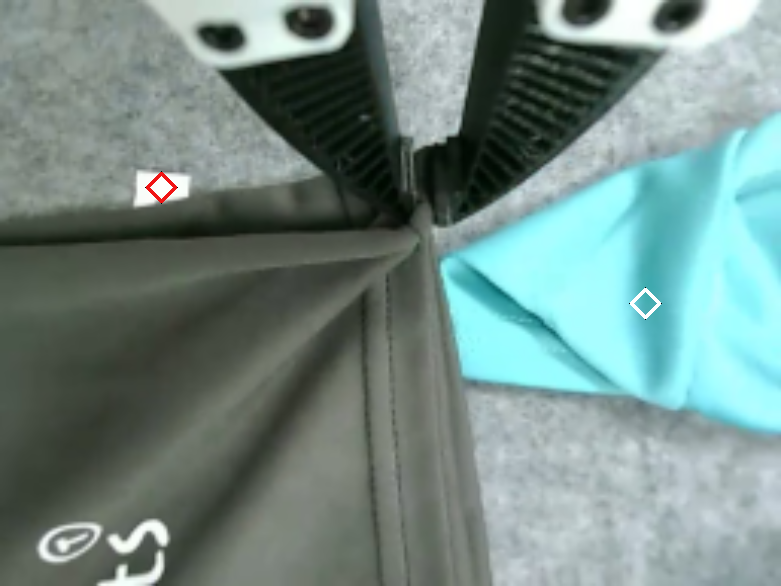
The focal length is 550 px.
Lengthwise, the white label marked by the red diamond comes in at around 14mm.
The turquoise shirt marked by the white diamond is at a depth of 135mm.
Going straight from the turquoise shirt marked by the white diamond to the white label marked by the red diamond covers 126mm.
